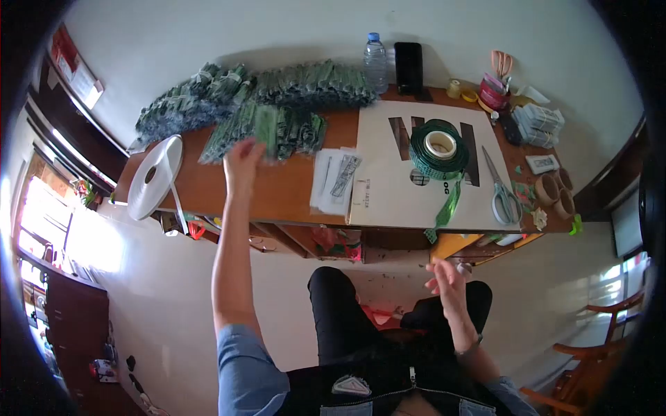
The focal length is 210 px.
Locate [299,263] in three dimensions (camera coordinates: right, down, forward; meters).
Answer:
(-0.184, 0.337, 1.155)

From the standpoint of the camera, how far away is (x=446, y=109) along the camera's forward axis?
511 millimetres

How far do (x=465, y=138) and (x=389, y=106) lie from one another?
227 mm

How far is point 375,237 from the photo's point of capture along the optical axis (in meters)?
1.10

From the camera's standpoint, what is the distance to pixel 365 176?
458 millimetres

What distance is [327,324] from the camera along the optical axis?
52.1cm

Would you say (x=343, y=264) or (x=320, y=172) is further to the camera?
(x=343, y=264)

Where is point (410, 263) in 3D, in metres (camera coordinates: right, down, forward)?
(0.431, 0.331, 1.089)

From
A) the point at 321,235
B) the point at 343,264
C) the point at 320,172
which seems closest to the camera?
the point at 320,172

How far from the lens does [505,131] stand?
0.45 m

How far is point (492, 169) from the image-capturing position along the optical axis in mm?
405

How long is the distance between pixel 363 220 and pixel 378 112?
0.32 m

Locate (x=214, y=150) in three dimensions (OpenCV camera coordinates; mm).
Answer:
(-337, -151, 530)

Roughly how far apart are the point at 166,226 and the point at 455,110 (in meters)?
1.53

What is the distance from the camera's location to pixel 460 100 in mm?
518

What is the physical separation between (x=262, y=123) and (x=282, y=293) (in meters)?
0.85

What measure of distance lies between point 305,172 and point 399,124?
10.73 inches

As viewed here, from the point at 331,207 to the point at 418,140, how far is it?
0.25 meters

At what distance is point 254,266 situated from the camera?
1.00 m

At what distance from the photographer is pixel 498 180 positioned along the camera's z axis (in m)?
0.39

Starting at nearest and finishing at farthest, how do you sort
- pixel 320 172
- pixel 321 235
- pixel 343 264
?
pixel 320 172
pixel 321 235
pixel 343 264
